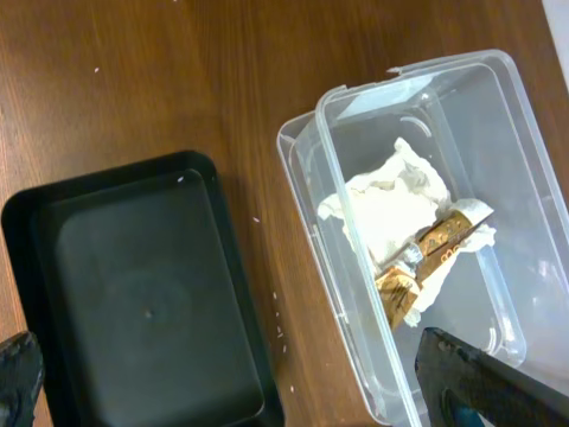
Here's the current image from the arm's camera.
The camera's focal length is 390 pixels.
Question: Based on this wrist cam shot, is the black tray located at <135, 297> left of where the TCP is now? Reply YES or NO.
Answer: YES

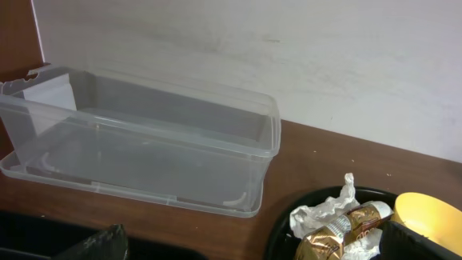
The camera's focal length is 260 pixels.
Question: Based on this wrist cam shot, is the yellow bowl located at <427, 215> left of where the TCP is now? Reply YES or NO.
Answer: NO

